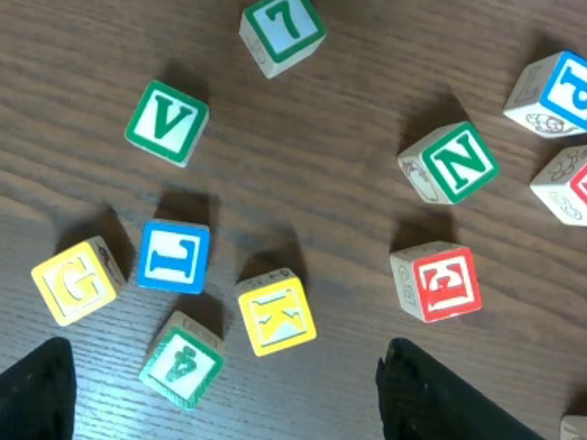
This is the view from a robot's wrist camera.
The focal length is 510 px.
the green-faced cube at pixel (450, 166), width
Give it in inches. Just the number. 1.5
what is distance of the green-faced cube at pixel (450, 166) to the camera
Give it in inches. Just the number. 9.3
Tell me the width of the yellow-faced cube at pixel (80, 280) in the real world. Give it in inches. Just the number. 1.4
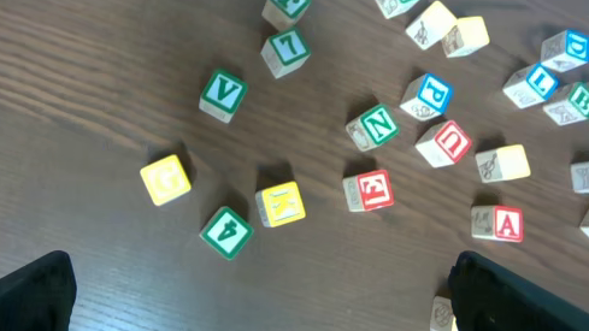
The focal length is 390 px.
the block at pixel (434, 22), width
Give it in inches. Just the number. 1.2
what is distance of the block at pixel (434, 22) to the camera
Give it in inches. Just the number. 14.9
Tell me the width of the red-faced cube at pixel (367, 185) in the real world. Give it in inches. Just the number. 1.5
